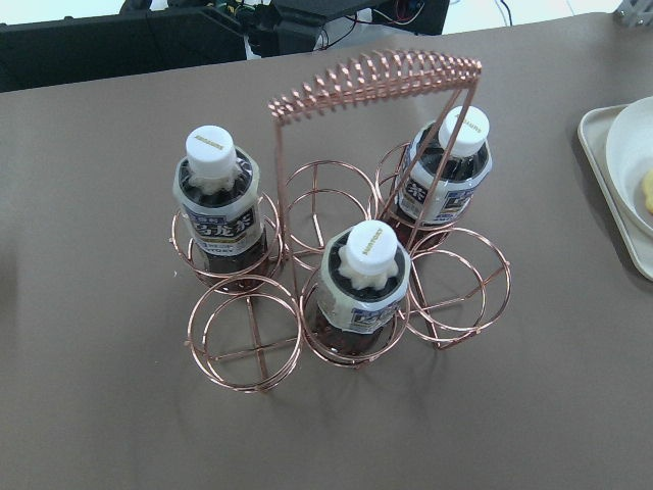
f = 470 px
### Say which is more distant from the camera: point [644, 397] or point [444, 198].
Point [644, 397].

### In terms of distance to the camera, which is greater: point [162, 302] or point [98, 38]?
Point [98, 38].

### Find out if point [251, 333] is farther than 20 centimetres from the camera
Yes.

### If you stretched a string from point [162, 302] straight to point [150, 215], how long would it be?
9.2 centimetres.

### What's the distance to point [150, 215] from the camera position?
47.3 centimetres.

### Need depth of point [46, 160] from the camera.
49.7 centimetres.

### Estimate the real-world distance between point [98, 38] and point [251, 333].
36.8 centimetres.

